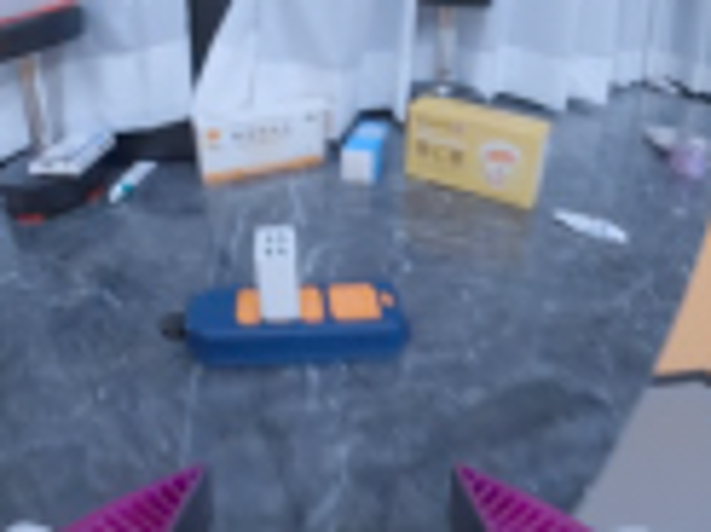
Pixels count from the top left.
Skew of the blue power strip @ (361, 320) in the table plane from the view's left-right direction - 6 degrees
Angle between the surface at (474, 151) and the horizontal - 88 degrees
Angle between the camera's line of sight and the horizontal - 34 degrees
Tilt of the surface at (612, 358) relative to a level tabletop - 0 degrees
